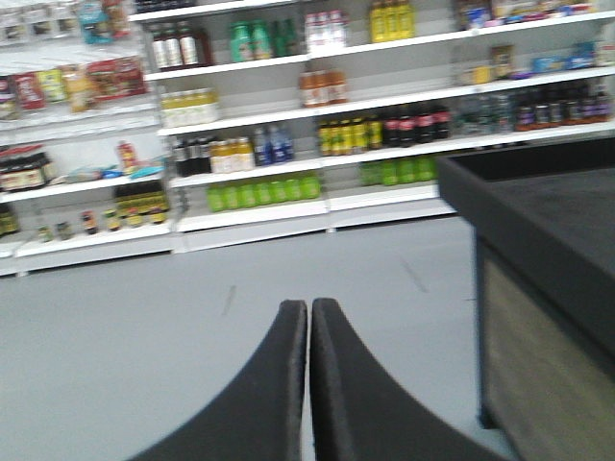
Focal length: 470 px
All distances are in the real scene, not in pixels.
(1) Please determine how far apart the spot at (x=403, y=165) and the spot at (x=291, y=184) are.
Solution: That's roughly 2.3 ft.
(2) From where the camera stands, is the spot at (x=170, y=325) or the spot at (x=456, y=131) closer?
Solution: The spot at (x=170, y=325) is the nearer one.
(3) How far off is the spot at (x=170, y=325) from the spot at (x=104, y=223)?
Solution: About 3.9 ft, straight-line.
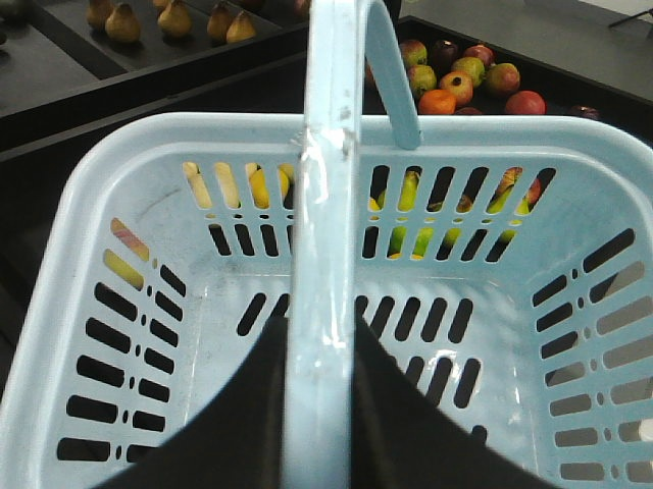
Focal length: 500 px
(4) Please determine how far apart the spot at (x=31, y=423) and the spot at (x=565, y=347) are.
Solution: That's roughly 0.9 ft.
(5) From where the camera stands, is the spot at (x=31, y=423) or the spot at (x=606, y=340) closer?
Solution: The spot at (x=31, y=423) is the nearer one.
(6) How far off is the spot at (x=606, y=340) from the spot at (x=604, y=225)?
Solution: About 0.2 ft, straight-line.
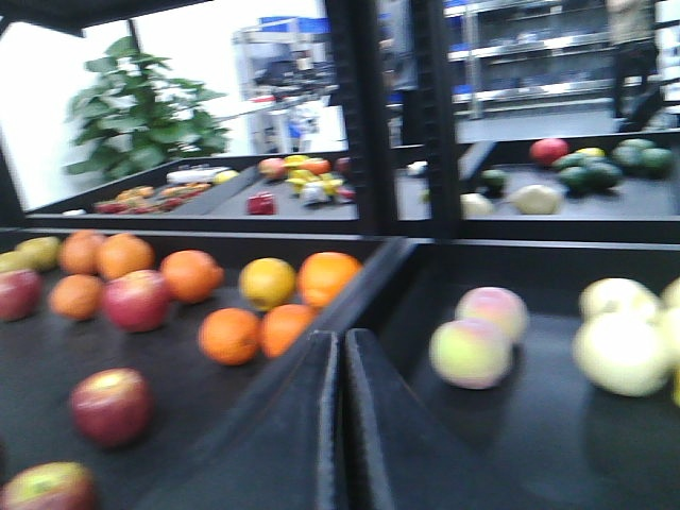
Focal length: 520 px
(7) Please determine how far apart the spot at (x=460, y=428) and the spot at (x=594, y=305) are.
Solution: That's roughly 0.8 ft.
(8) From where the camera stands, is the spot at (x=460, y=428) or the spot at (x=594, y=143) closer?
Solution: The spot at (x=460, y=428) is the nearer one.
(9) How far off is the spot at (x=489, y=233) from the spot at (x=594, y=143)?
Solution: About 2.4 ft, straight-line.
